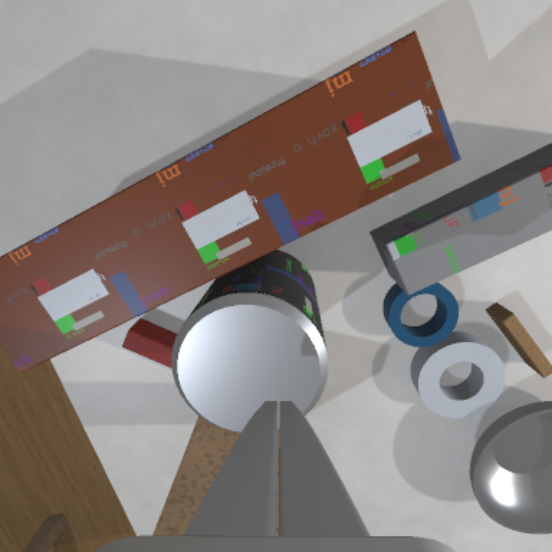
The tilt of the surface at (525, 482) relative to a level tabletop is 27 deg.
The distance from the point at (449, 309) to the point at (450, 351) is 0.032 meters.
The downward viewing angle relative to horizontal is 74 deg.
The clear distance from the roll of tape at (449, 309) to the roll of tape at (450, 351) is 0.005 meters.
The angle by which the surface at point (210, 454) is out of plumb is 0 deg.
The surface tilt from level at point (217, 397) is 0 deg.
